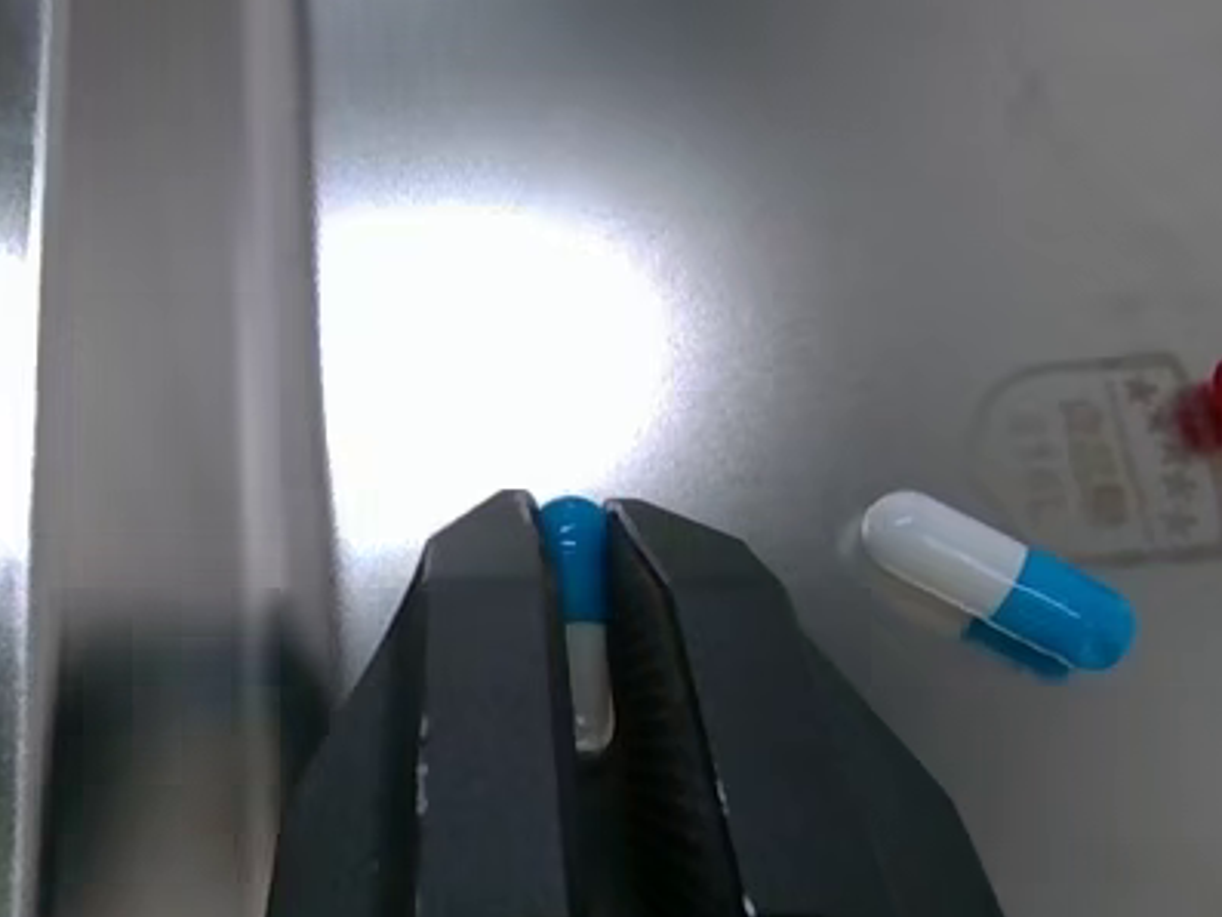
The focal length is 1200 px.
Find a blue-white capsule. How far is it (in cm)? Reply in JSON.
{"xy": [940, 549], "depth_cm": 10.2}
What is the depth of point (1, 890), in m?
0.076
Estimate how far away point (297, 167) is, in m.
0.121
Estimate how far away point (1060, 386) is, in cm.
11.2
